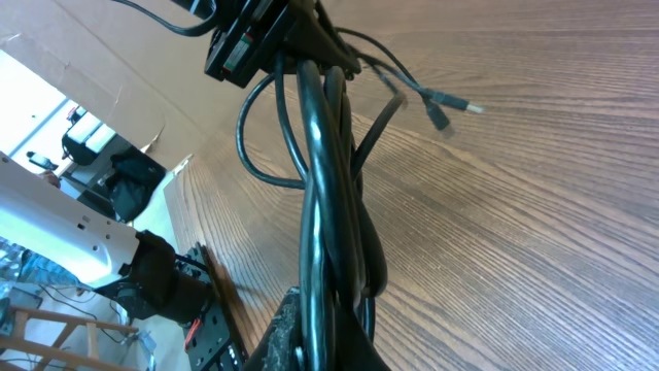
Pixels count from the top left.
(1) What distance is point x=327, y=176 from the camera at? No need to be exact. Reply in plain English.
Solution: In this image, the depth of point x=327, y=176 is roughly 8 centimeters.
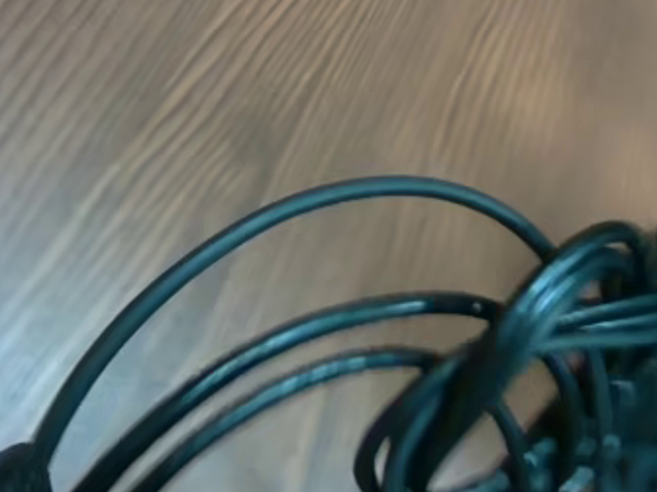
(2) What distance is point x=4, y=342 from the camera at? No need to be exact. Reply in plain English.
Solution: In this image, the depth of point x=4, y=342 is roughly 32 centimeters.
